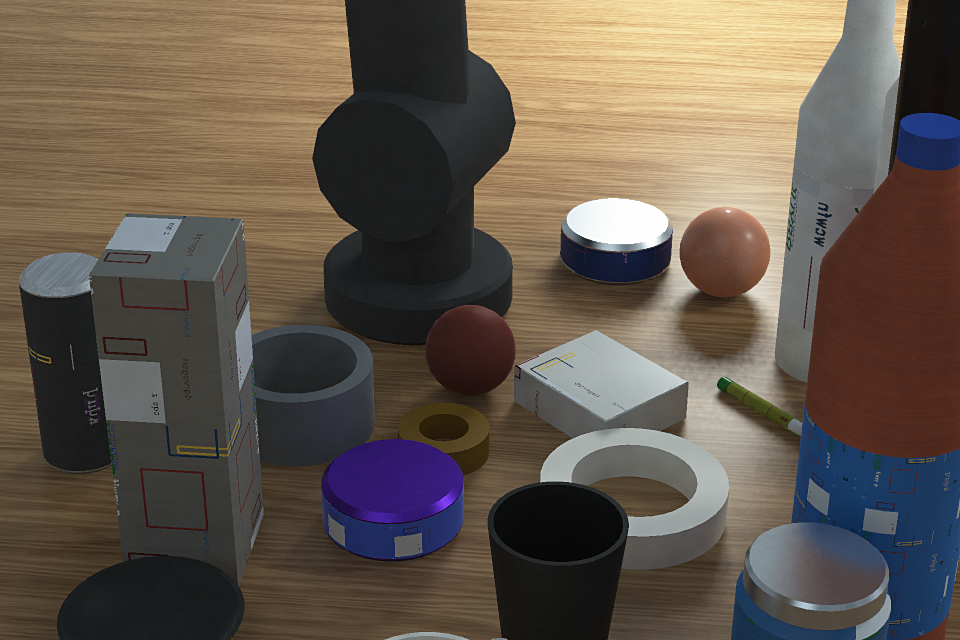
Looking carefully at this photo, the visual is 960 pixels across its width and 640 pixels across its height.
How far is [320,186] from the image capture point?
1232mm

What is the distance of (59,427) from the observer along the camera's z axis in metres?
1.100

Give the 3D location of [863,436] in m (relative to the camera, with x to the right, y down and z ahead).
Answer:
(0.187, 0.057, 0.867)

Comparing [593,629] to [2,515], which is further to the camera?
[2,515]

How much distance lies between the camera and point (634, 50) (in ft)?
5.767

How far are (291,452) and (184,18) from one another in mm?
830

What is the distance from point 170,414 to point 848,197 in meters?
0.461

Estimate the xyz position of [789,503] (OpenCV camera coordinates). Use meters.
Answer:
(0.191, 0.113, 1.097)

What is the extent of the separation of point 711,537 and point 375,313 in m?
0.318

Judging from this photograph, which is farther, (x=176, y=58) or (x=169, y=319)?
(x=176, y=58)

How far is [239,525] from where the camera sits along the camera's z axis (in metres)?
1.015

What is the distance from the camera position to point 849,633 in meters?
0.830

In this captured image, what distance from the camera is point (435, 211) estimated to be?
3.954 ft

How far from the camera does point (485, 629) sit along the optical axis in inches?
39.04

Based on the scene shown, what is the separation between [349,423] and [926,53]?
439 mm

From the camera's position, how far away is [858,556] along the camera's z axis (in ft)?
2.800

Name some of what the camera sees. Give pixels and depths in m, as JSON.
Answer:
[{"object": "box", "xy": [180, 388], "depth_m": 0.956}, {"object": "jar", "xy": [811, 586], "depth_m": 0.833}]

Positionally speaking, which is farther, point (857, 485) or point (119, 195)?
point (119, 195)
